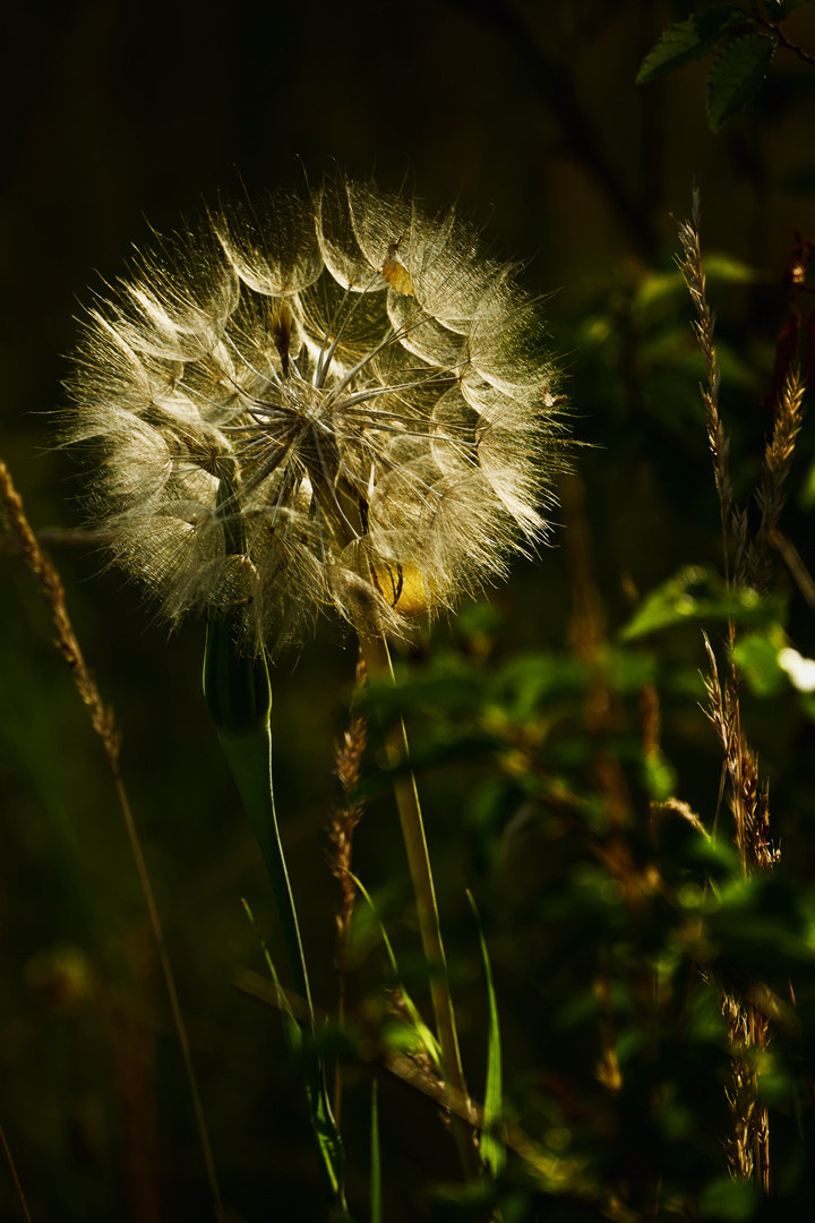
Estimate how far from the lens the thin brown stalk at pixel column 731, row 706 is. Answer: 23.2 centimetres
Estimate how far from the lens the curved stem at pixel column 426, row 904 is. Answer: 25.1 centimetres
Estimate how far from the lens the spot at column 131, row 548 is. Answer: 27.7 centimetres
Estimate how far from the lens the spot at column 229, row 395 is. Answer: 30.2 centimetres
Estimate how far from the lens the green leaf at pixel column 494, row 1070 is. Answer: 24.9 centimetres
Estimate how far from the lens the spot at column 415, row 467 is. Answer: 29.7 centimetres
